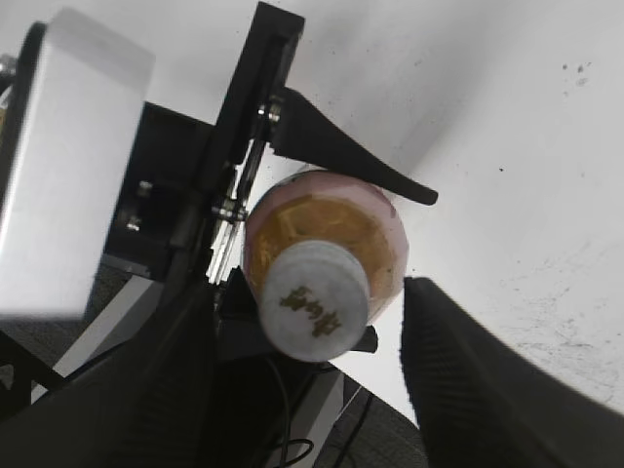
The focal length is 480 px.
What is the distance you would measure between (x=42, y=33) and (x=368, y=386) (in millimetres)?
315

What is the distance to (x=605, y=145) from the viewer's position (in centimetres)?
30.5

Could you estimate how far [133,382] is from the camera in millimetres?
76

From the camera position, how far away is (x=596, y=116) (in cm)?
30.3

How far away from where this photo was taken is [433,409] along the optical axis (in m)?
0.096

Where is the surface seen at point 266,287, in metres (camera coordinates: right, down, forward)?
(-0.012, 0.018, 0.121)

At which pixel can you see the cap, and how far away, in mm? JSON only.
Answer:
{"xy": [314, 301], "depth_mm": 119}

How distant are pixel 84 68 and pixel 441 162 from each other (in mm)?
259

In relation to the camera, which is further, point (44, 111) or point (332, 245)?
point (332, 245)

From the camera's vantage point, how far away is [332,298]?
11.9 centimetres

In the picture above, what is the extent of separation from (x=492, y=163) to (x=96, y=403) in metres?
0.293

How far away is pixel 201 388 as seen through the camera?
0.106 meters

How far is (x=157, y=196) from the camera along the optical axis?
0.483 feet

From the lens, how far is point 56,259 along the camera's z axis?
0.335ft

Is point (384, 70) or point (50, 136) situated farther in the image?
point (384, 70)

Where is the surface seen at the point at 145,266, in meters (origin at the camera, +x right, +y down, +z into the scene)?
(-0.059, 0.018, 0.169)

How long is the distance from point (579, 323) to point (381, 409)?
864 mm
